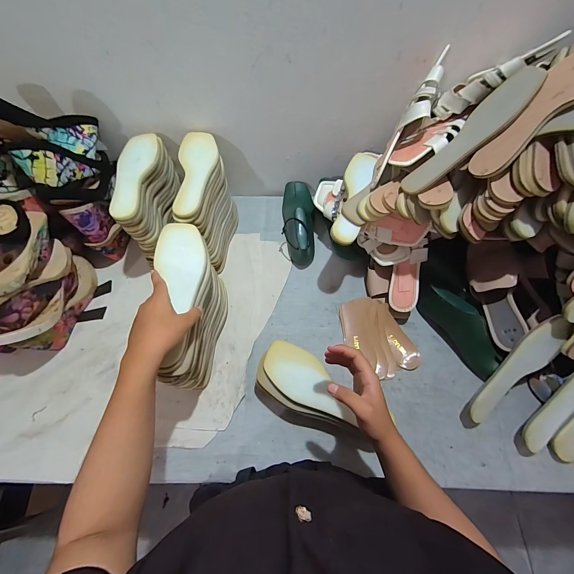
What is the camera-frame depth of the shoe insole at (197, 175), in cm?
59.3
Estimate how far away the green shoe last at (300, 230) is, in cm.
73.2
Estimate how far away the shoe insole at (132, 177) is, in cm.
59.6
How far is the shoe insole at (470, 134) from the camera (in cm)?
46.1
